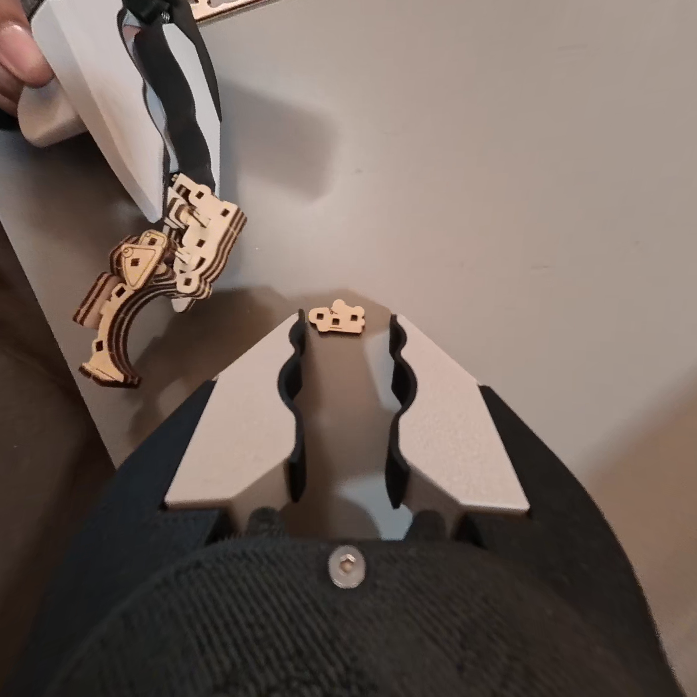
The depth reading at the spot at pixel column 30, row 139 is 12.7 cm.
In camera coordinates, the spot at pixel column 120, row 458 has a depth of 14.4 cm.
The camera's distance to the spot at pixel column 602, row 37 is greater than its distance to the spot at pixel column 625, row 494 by 5.8 cm.
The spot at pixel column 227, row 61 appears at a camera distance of 19.6 cm.
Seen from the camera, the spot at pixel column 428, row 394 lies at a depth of 8.9 cm.
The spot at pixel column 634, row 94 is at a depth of 18.6 cm.
